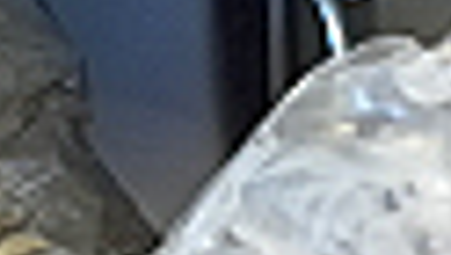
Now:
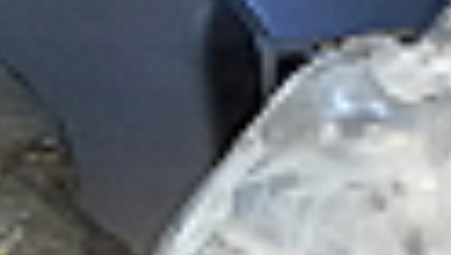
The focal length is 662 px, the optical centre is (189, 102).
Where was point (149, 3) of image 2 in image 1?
out of view
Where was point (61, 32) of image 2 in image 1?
out of view
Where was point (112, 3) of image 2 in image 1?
out of view
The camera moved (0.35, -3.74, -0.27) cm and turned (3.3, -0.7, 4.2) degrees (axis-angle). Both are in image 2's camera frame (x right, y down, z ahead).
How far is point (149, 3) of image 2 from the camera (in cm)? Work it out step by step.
In image 1: out of view, so can't triangulate
Depth ≈ 42.8 cm
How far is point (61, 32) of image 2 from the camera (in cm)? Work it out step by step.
In image 1: out of view, so can't triangulate
Depth ≈ 41.3 cm
